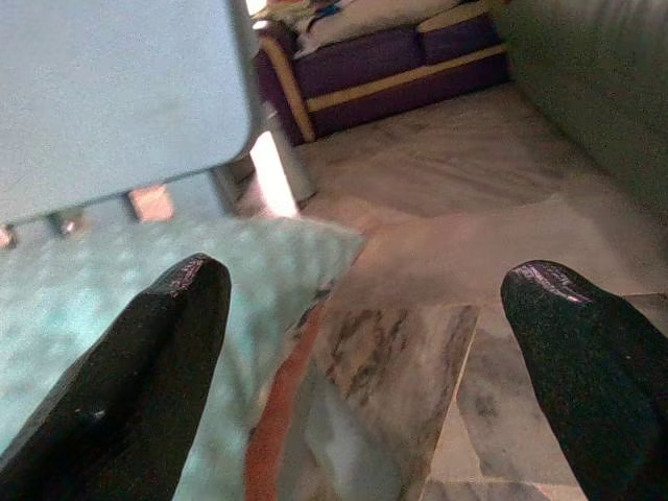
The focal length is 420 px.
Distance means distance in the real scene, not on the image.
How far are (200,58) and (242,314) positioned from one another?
0.192 meters

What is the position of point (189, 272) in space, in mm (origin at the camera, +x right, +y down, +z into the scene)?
(-30, 6, 88)

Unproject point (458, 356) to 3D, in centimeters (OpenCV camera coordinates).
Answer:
(20.5, 18.2, 70.8)

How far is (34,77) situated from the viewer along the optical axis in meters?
0.343

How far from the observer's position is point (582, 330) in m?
0.073

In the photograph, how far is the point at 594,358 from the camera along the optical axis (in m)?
0.070

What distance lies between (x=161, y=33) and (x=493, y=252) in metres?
0.742

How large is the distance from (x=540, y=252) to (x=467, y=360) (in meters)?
0.292

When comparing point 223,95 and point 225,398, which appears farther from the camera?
point 223,95

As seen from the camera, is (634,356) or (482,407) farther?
(482,407)

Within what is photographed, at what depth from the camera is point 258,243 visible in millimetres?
281

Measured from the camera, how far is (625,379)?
0.205 feet

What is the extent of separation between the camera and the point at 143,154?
349 mm

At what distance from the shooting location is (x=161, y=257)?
25.2cm

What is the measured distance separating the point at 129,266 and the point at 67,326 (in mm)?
44

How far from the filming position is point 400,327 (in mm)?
801

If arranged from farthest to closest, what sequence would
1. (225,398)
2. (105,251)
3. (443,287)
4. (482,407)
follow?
(443,287), (482,407), (105,251), (225,398)
